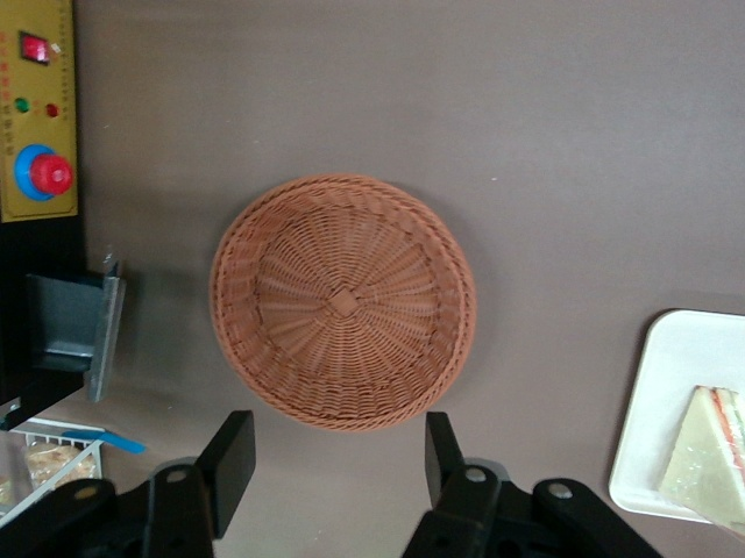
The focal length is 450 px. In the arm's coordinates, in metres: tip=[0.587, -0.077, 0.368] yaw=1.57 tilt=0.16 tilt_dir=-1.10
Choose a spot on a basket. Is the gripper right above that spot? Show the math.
Basket: at (342, 287)
Spot straight below the gripper: (408, 257)
Gap right in the image ≈ -0.074 m
Gap up in the image ≈ -0.037 m
Image right, in the arm's axes = (cos(yaw), sin(yaw)) = (cos(1.57), sin(1.57)) = (0.001, 1.000)
Image up, in the arm's axes = (-sin(yaw), cos(yaw)) = (-1.000, 0.001)
Move = gap right * image right + gap up * image up = -0.074 * (0.001, 1.000) + (-0.037) * (-1.000, 0.001) = (0.037, -0.074) m
Target = tip + move = (0.587, -0.077) + (0.037, -0.074) = (0.624, -0.151) m
Distance to move = sqrt(0.037^2 + (-0.074)^2) = 0.083 m
Lined up (within 0.02 m)? 0.083 >= 0.02, so no
